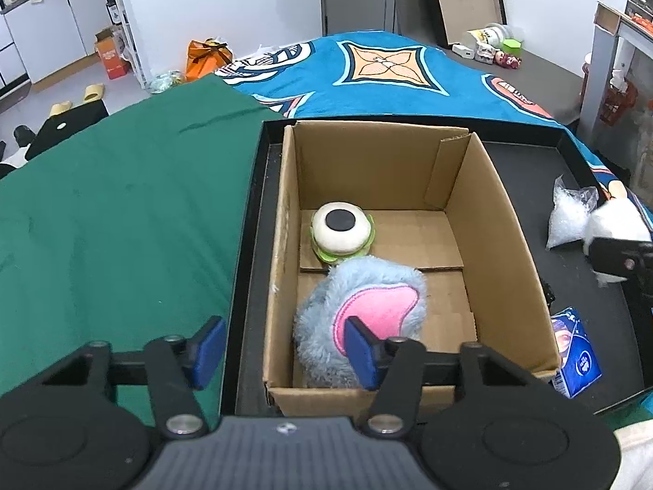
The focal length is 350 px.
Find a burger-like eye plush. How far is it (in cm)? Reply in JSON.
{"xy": [341, 234], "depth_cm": 26.6}
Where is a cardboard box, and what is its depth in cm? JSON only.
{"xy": [497, 220], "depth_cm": 20.9}
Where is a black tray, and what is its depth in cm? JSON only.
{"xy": [521, 150], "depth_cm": 36.9}
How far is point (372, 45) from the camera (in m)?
0.597
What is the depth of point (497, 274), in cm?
21.0
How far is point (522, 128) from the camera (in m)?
0.357
